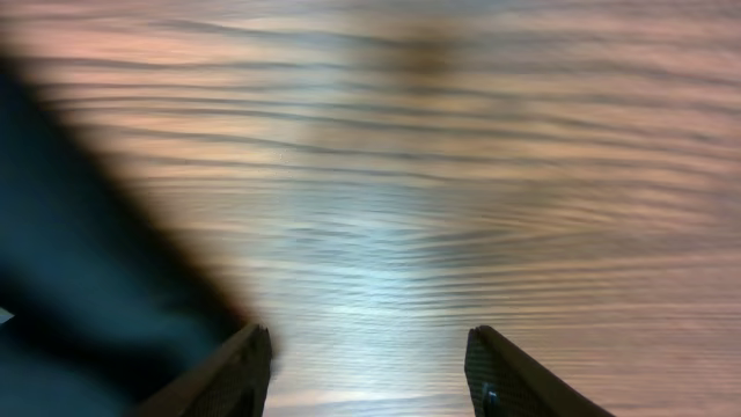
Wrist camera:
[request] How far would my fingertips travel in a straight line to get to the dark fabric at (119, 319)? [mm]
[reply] 117 millimetres
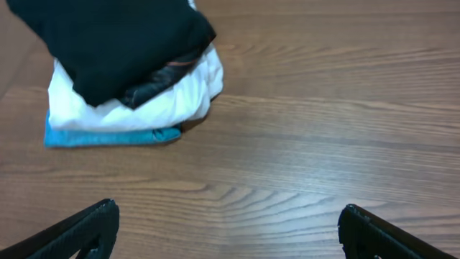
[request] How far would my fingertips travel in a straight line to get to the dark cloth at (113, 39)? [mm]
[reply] 321 millimetres
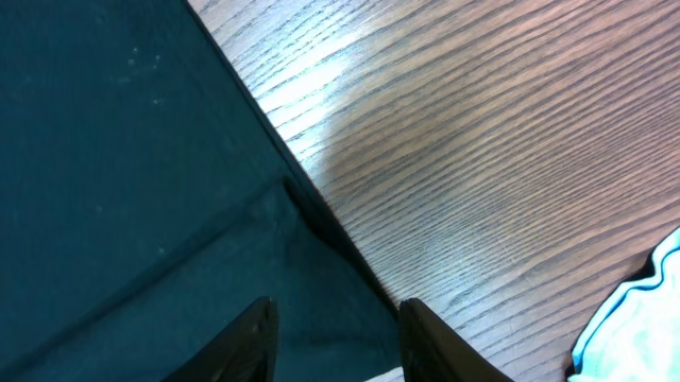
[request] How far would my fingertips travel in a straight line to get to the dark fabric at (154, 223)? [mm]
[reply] 160 millimetres
